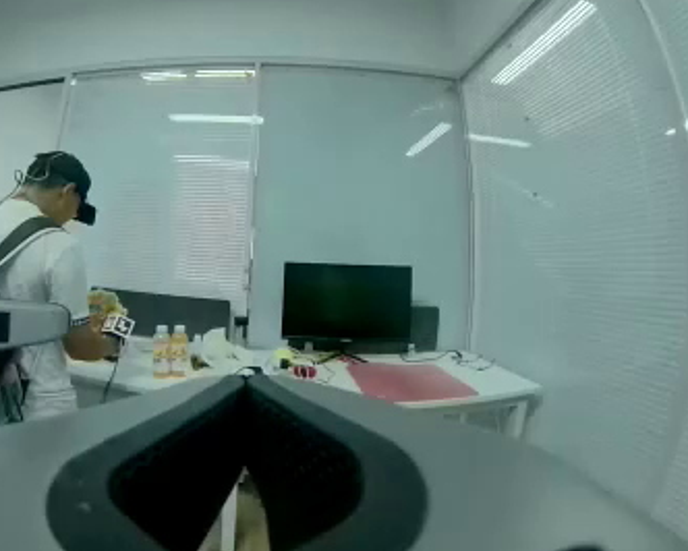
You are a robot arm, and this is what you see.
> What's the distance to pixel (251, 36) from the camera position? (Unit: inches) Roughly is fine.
41 in.
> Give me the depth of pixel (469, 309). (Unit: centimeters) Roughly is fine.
130 cm.
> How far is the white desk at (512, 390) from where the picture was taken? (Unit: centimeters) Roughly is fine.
103 cm.
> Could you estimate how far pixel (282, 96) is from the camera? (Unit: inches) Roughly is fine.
43 in.
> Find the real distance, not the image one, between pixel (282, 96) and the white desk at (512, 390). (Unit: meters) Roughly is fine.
1.33 m.
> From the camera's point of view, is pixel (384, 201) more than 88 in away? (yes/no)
No.
